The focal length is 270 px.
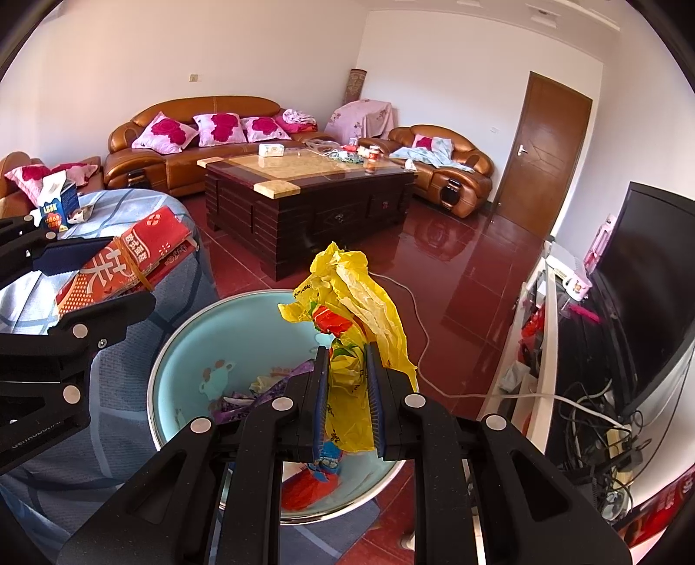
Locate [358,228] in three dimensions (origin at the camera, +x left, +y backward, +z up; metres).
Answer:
(-0.086, -1.527, 0.329)

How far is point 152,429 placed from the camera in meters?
0.128

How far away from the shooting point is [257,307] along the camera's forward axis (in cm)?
25.9

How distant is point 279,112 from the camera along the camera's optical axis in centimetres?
243.6

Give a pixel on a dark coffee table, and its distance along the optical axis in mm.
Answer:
(313, 191), 1081 mm

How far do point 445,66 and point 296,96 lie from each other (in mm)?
2036

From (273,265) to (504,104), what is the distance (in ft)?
10.930

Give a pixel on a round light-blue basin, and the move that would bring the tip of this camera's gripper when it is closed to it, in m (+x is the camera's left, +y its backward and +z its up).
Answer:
[243, 330], offset (0.103, -0.130, -0.010)

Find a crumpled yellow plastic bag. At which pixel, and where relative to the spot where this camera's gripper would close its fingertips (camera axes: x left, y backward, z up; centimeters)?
(352, 300), offset (-0.3, 0.1, 3.0)

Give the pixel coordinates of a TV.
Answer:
(647,278)

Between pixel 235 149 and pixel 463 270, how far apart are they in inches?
76.35

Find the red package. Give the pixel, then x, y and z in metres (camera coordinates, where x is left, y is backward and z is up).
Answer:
[126, 261], at (0.107, -0.100, 0.012)

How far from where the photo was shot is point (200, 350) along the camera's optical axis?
0.722ft

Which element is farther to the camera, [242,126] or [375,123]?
[375,123]

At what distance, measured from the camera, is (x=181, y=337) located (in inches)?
7.79

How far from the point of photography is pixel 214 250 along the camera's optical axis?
4.253 ft

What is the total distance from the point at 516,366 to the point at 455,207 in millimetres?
1936

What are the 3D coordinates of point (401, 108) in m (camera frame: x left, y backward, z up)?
(-0.803, -3.103, 2.472)

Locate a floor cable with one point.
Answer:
(428, 338)

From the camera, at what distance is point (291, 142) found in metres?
2.218

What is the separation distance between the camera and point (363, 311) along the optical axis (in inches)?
4.93

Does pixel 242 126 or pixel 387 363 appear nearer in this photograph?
pixel 387 363

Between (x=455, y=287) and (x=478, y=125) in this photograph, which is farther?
(x=478, y=125)
